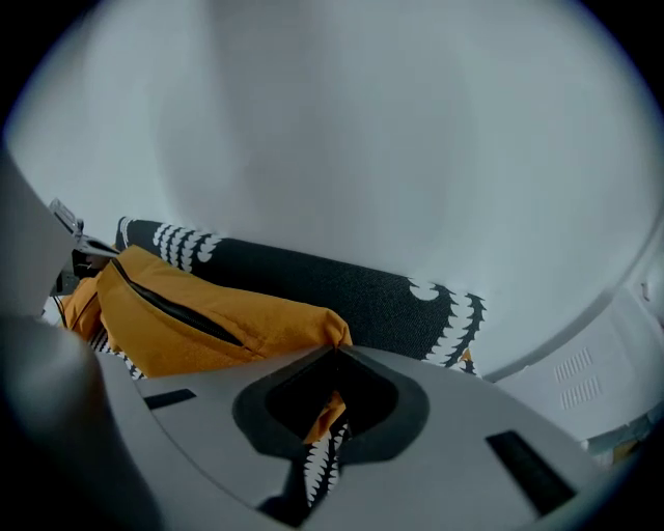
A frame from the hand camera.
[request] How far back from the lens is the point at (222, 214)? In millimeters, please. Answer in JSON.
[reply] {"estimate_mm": 232}
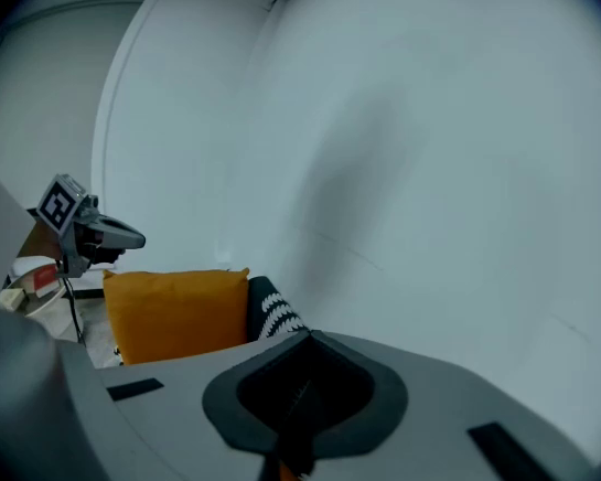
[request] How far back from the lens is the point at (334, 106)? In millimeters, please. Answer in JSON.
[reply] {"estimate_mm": 374}
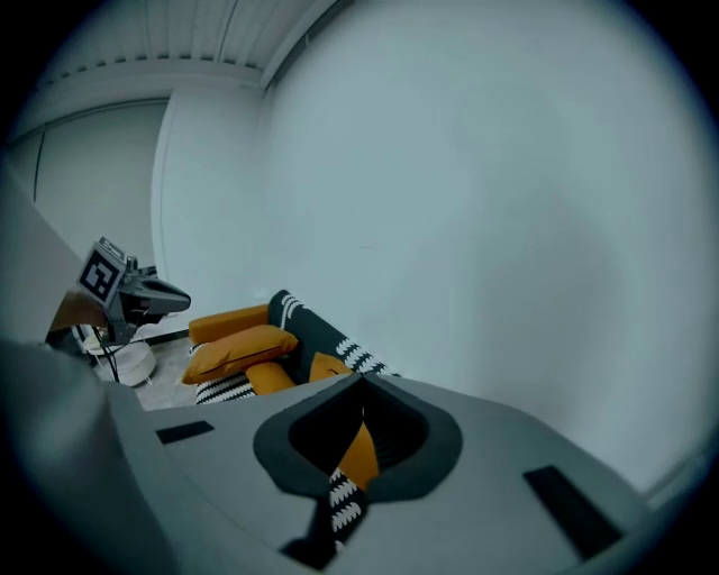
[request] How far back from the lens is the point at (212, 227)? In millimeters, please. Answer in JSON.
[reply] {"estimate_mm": 1253}
